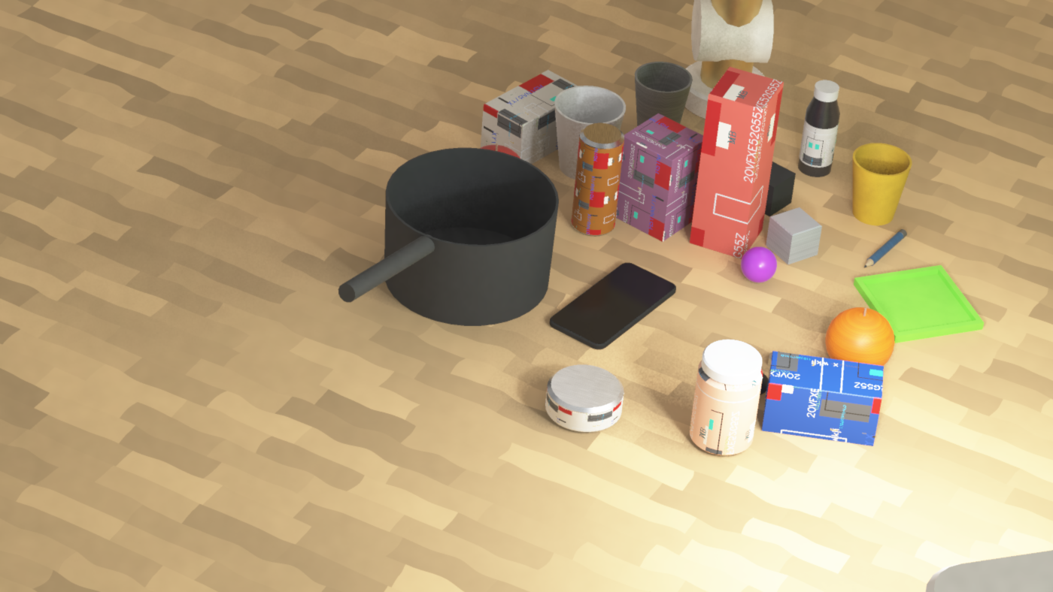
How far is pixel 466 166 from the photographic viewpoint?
3.441 m

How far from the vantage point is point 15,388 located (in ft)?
10.469

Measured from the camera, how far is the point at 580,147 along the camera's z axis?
344.2cm

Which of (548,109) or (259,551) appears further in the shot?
(548,109)

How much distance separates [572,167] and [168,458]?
72.5cm

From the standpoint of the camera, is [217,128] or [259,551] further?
[217,128]

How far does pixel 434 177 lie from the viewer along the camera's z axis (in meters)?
3.438

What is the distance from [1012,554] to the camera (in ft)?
10.124

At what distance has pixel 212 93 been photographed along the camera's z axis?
369.6cm

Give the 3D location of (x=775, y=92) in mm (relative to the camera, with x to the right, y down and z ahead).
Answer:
(291, -238, 3391)

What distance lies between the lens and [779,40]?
3899 millimetres

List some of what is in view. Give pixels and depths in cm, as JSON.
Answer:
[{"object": "box", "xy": [525, 117], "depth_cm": 357.7}, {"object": "pen", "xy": [885, 248], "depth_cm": 350.8}]

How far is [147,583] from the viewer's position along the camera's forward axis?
2.955 metres

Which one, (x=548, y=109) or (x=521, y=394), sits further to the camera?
(x=548, y=109)

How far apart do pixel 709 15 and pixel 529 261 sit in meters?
0.515

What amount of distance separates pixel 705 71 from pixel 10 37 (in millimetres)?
900

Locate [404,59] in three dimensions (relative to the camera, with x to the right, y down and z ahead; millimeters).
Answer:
(-159, -308, 3793)

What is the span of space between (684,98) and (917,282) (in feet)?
1.303
